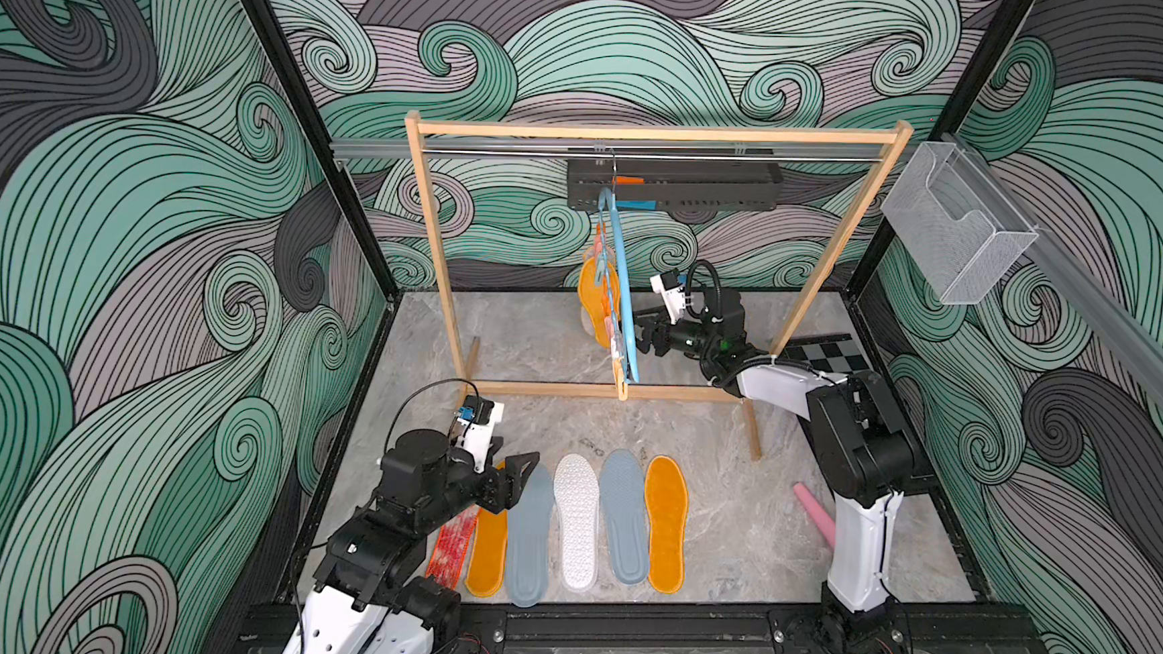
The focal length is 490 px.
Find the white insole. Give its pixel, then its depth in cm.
(577, 491), 89.7 cm
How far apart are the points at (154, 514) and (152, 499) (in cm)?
2.2
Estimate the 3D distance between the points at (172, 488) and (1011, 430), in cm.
125.7
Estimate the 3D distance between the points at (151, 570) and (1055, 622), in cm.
125.1
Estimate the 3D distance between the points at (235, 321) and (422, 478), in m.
0.468
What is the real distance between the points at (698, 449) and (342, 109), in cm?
94.7
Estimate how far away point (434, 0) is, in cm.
79.3
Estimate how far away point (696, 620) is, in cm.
77.3
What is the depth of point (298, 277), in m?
0.912
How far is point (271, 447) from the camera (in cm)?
83.3
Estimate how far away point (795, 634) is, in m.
0.746
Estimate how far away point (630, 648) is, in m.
0.744
